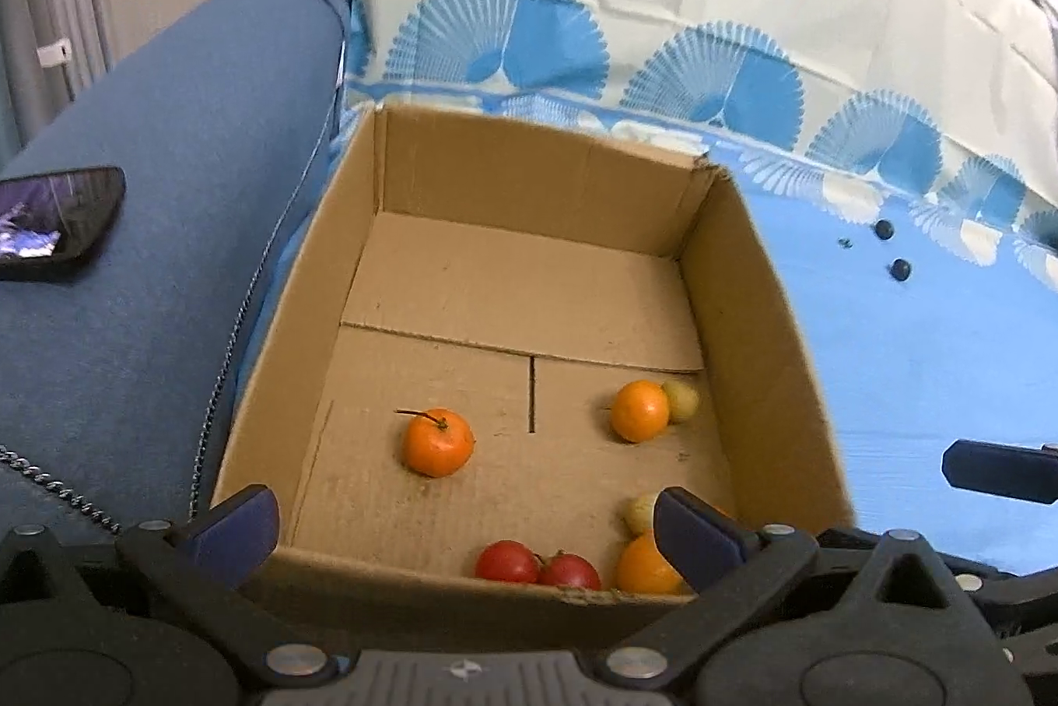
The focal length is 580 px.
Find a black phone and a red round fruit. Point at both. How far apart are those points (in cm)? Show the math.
Black phone: pixel (34, 226), depth ≈ 22.2 cm
Red round fruit: pixel (509, 563), depth ≈ 27.3 cm
Offset across the image ≈ 28.9 cm
Depth offset = 27.3 − 22.2 = 5.1 cm
Straight-line distance = √(offset across the image² + depth offset²) = √(28.9² + 5.1²) = 29.3 cm
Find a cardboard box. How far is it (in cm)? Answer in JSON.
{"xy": [501, 272], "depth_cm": 44.6}
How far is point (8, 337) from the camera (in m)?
0.20
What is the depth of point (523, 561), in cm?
27.4
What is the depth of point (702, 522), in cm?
11.0
